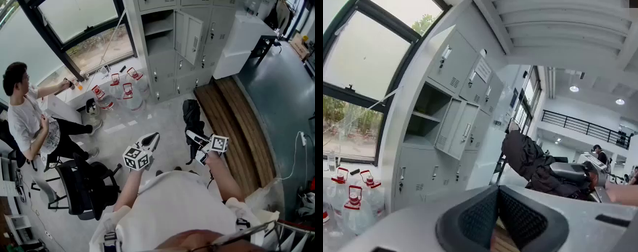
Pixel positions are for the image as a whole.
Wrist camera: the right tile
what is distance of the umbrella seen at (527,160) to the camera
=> 0.212 meters, roughly.
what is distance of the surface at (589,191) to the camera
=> 0.143 meters, roughly.
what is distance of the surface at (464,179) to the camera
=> 1.246 meters, roughly.
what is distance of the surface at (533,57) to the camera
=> 1.588 meters, roughly.
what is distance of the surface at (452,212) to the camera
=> 0.057 meters, roughly.
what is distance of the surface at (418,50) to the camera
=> 1.051 meters, roughly.
